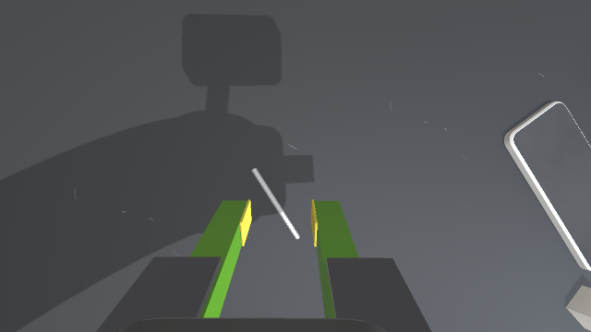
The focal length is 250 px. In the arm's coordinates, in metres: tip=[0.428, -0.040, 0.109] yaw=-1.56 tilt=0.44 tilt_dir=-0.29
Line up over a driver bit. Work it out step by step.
Driver bit: at (275, 203)
Where the gripper would land: (275, 202)
Error right in the picture ≈ 0.000 m
Error up in the picture ≈ -0.001 m
Picture right, in the arm's axes = (cos(yaw), sin(yaw)) = (cos(-1.56), sin(-1.56)) = (0.011, -1.000)
Picture up, in the arm's axes = (-sin(yaw), cos(yaw)) = (1.000, 0.011)
Move = error right * picture right + error up * picture up = 0.000 * (0.011, -1.000) + (-0.001) * (1.000, 0.011) = (-0.001, 0.000) m
Goal = tip + move = (0.428, -0.040) + (-0.001, 0.000) = (0.427, -0.040) m
Distance to move = sqrt((-0.001)^2 + 0.000^2) = 0.001 m
Lined up to begin with (within 0.02 m)? 0.001 < 0.02, so yes
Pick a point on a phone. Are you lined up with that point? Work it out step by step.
Phone: at (558, 172)
Where the gripper would land: (275, 202)
Error right in the picture ≈ 0.245 m
Error up in the picture ≈ 0.024 m
Picture right, in the arm's axes = (cos(yaw), sin(yaw)) = (cos(-1.56), sin(-1.56)) = (0.011, -1.000)
Picture up, in the arm's axes = (-sin(yaw), cos(yaw)) = (1.000, 0.011)
Move = error right * picture right + error up * picture up = 0.245 * (0.011, -1.000) + 0.024 * (1.000, 0.011) = (0.027, -0.245) m
Goal = tip + move = (0.428, -0.040) + (0.027, -0.245) = (0.455, -0.285) m
Distance to move = sqrt(0.027^2 + (-0.245)^2) = 0.246 m
Lined up (within 0.02 m)? 0.246 >= 0.02, so no
